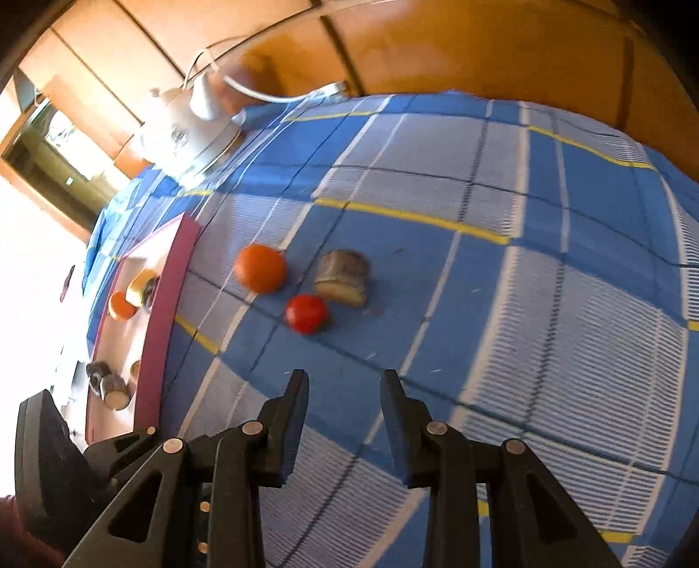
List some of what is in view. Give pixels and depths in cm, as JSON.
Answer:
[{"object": "tomato", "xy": [307, 313], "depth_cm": 16.4}]

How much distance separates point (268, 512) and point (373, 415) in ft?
0.327

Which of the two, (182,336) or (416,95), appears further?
(416,95)

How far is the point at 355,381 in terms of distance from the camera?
155 mm

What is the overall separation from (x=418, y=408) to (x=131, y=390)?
30.8 centimetres

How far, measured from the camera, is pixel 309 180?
24.8 centimetres

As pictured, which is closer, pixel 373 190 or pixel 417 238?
pixel 417 238

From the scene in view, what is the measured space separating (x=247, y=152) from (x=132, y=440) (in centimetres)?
38.5

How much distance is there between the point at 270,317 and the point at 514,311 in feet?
0.551

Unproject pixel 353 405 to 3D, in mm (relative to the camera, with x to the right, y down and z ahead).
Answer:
(6, 59, 150)

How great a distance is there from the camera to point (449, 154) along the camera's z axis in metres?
0.199

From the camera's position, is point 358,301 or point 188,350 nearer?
point 358,301

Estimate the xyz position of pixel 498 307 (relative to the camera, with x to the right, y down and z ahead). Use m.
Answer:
(0.091, 0.002, 0.140)

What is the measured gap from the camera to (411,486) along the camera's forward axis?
6.5 cm

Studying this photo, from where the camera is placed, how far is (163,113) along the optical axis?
0.856 ft

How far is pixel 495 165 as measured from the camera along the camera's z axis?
0.583 feet

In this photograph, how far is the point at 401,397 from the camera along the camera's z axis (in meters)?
0.098

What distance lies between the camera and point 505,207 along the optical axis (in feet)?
0.528
